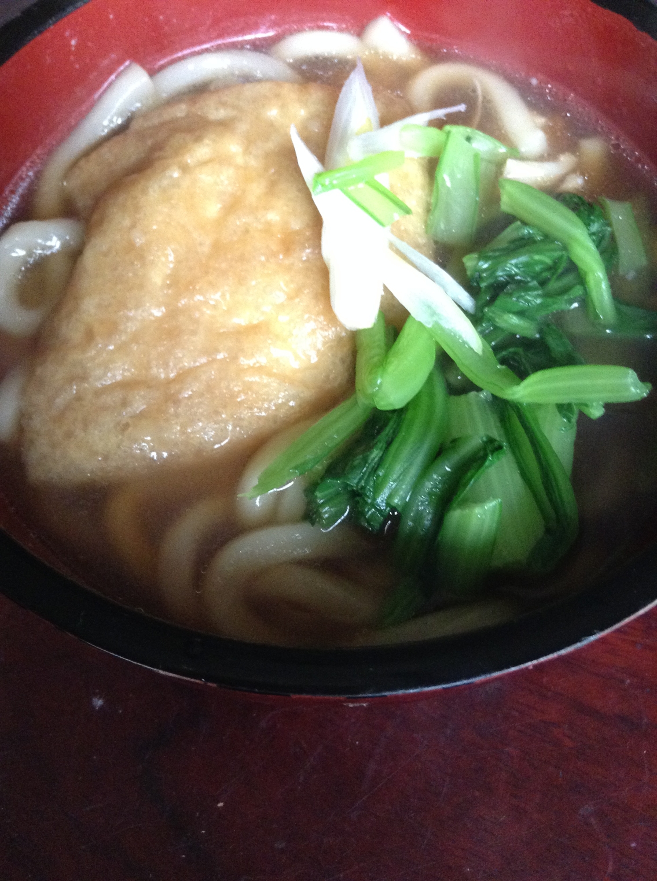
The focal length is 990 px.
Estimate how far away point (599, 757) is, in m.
0.188
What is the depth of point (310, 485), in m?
0.201
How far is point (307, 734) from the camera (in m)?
0.191
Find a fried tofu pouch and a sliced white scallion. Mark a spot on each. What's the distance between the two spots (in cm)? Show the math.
Fried tofu pouch: at (189, 293), depth ≈ 20.1 cm
Sliced white scallion: at (346, 247), depth ≈ 20.0 cm
Difference in the image plane ≈ 3.3 cm
Depth difference = 20.1 - 20.0 = 0.1 cm
Distance = √(difference in the image plane² + depth difference²) = √(3.3² + 0.1²) = 3.3 cm
